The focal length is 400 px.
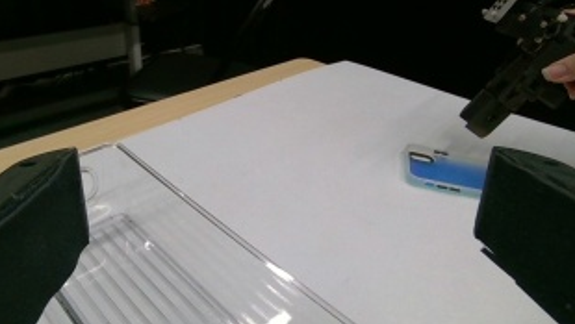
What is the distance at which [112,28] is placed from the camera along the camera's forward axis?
5.489 feet

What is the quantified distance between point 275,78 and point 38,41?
126.9 cm

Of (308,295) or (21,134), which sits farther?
(21,134)

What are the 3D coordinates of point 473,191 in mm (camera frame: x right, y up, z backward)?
(198, -32, -446)

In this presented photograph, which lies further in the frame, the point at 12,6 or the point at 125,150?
the point at 12,6

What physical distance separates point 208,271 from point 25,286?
0.827 ft

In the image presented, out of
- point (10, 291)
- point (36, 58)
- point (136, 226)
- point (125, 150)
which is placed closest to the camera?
point (10, 291)

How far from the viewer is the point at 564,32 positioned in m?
0.40

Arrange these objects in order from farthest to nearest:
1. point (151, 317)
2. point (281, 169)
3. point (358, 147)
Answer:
point (358, 147), point (281, 169), point (151, 317)

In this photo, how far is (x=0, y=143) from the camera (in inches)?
57.70

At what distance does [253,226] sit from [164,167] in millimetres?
127

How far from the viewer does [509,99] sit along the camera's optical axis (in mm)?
440

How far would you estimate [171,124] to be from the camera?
49.6 cm

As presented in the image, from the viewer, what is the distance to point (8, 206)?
6.2 cm

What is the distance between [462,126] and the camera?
1.921 ft

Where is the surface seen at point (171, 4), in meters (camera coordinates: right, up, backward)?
(-0.639, 0.868, -2.161)

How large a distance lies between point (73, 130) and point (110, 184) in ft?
0.59

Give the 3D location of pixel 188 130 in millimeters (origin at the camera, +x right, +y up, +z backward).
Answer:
(-123, 39, -488)

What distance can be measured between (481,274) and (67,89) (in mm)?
2059

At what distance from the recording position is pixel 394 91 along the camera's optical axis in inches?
26.51

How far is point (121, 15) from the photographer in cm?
196.4

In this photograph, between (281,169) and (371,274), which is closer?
(371,274)

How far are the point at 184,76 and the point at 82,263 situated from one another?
38.32 inches
